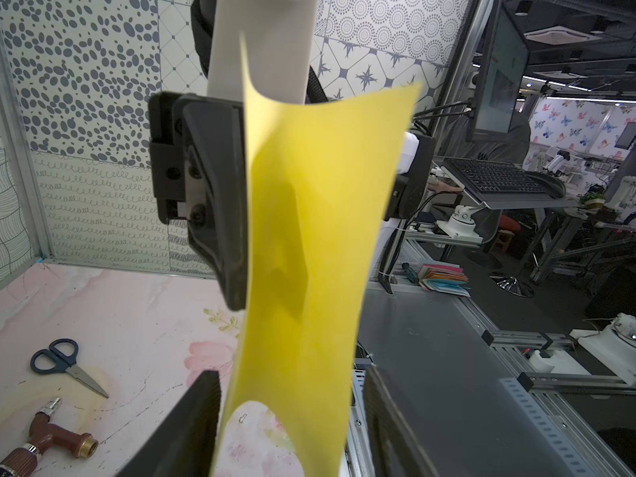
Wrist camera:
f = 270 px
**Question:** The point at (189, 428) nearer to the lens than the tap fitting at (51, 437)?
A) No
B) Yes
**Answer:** B

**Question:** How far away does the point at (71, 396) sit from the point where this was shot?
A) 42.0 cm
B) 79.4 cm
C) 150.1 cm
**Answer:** A

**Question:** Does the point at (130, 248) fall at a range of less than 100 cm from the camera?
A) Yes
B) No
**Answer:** A

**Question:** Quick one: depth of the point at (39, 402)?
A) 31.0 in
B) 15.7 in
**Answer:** B

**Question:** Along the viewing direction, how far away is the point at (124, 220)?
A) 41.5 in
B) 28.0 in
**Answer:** B

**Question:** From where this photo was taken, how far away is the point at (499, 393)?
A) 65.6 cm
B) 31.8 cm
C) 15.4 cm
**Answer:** A

